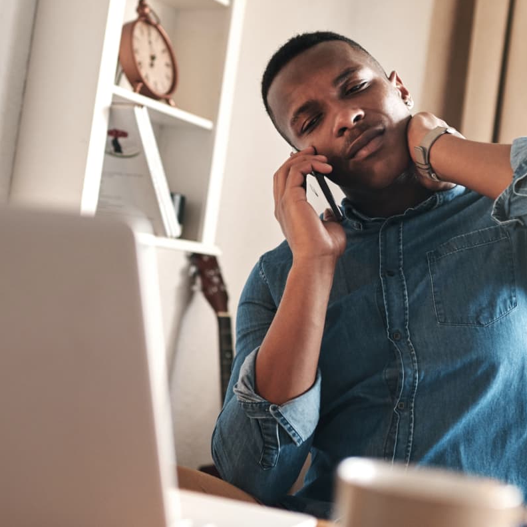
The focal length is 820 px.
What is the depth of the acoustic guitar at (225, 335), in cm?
213.1
